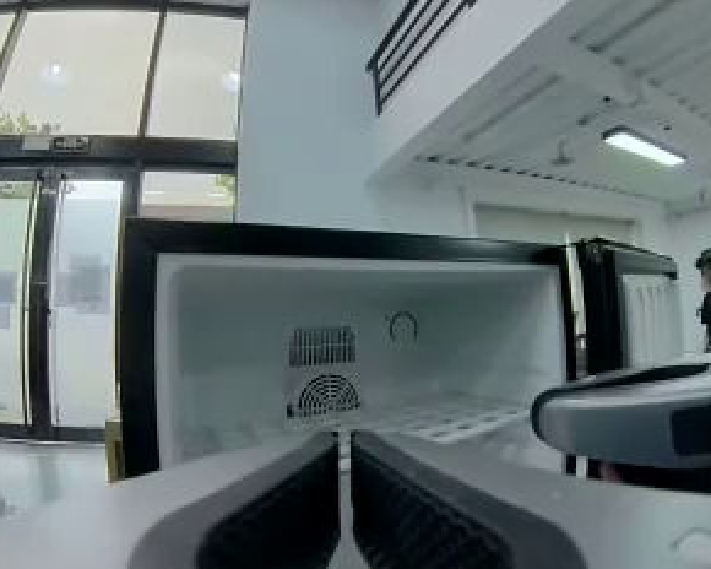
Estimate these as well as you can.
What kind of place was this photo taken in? It was taken indoors, in a bright room with white walls and tall glass windows and doors.
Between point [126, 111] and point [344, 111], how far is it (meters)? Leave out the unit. 2.00
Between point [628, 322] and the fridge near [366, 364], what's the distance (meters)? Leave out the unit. 0.31
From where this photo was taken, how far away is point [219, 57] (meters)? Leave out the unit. 3.08
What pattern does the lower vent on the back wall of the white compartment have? It has a pattern of concentric arcs forming a half-circle.
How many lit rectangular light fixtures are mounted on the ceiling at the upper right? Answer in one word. One
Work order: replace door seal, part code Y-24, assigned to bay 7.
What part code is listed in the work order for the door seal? The part code listed is Y-24.
